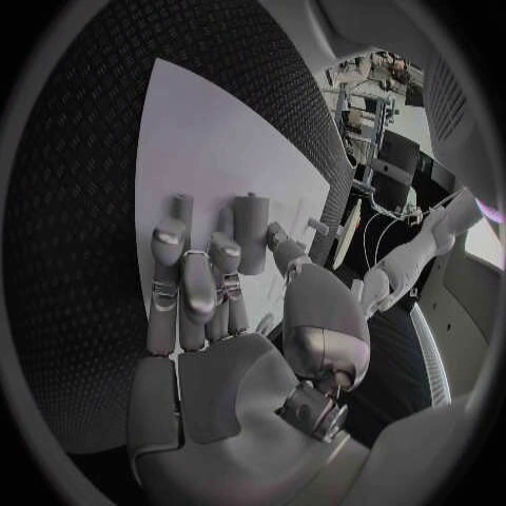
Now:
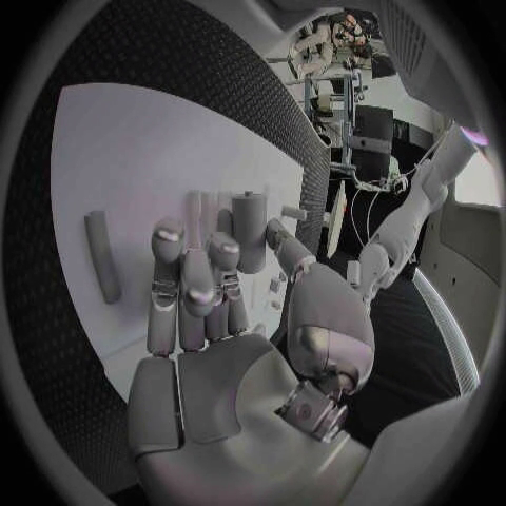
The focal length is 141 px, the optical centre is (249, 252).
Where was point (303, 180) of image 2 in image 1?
[326, 195]
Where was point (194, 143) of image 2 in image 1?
[255, 152]
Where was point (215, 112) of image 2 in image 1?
[274, 128]
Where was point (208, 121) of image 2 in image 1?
[268, 135]
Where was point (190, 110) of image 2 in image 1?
[257, 122]
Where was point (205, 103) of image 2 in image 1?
[268, 119]
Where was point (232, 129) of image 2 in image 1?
[283, 145]
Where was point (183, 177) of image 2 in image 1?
[244, 179]
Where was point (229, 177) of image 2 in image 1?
[274, 185]
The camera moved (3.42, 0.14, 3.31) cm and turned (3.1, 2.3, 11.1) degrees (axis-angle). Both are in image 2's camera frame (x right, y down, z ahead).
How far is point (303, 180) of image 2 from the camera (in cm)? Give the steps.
In image 1: (326, 195)
Lens distortion: too large to triangulate
Estimated depth ≈ 31.6 cm
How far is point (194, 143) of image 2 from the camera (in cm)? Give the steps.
In image 1: (255, 152)
Lens distortion: too large to triangulate
Estimated depth ≈ 10.5 cm
